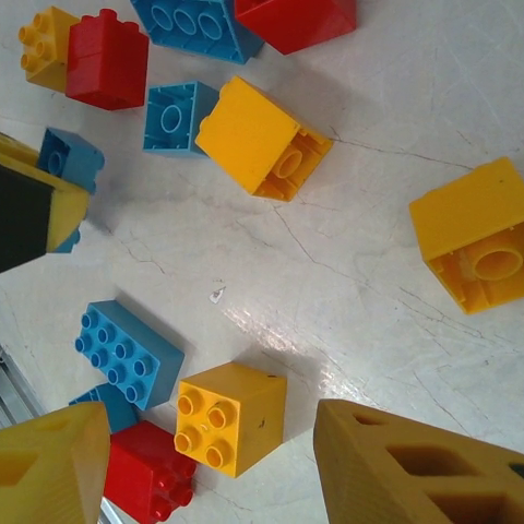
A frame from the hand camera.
If I stand where the camera is, which way do I move my hand to go from the yellow lego at pixel (230,420) to the long blue lego at pixel (130,352), right or left?
Left.
If a robot told to pick up whichever of the yellow lego at pixel (230,420) or the long blue lego at pixel (130,352) is on the right grabbed the wrong one, which did it grab?
The long blue lego.
